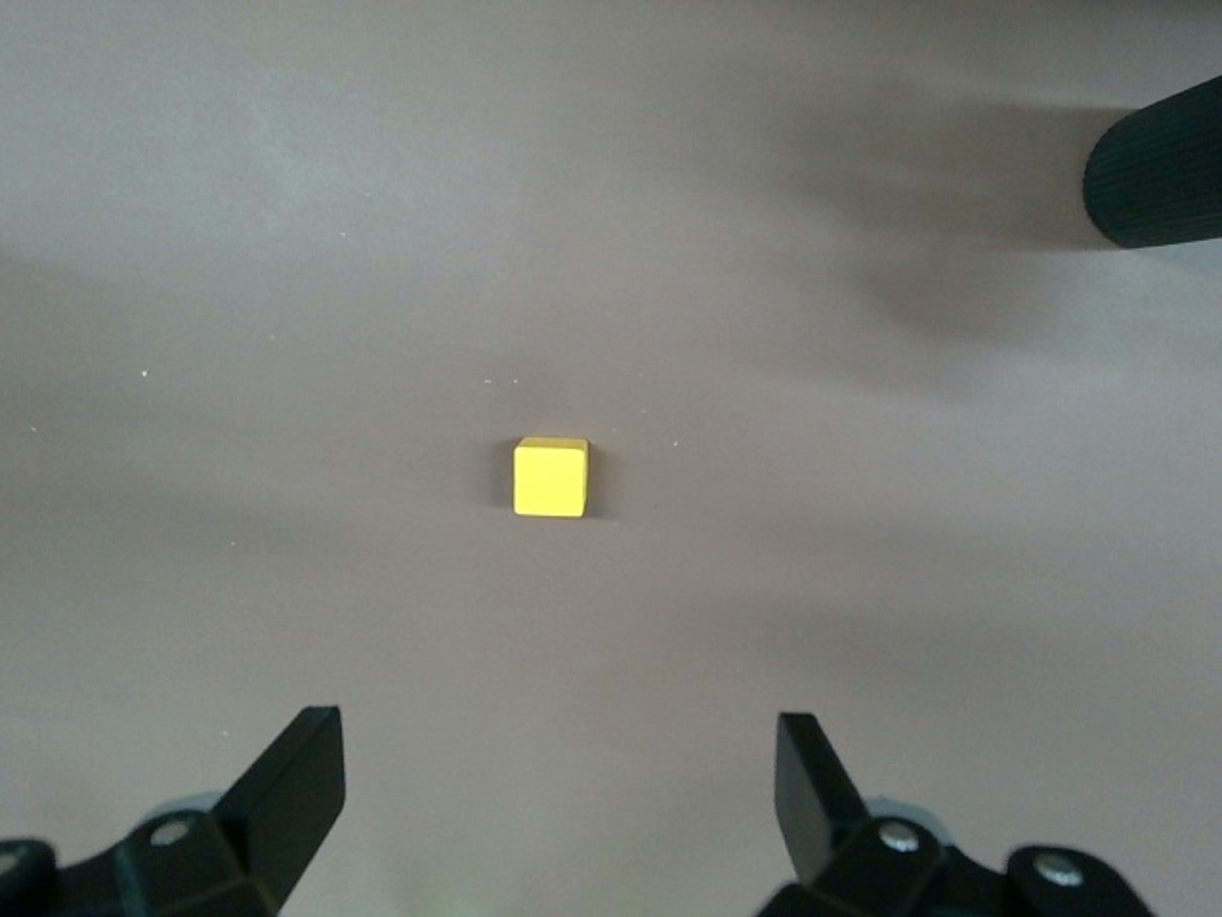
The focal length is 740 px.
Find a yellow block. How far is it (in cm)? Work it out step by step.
Position in the image: (548, 463)
Opposite edges: (550, 438), (550, 516)
Span in pixels = 516 − 438 = 78 px
Physical span ≈ 5.6 cm
Distance from the camera = focal length × physical span ÷ span in pixels = 740 × 5.6 ÷ 78 = 53.1 cm
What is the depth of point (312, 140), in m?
0.528
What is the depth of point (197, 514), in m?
0.582
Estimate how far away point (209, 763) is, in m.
0.626
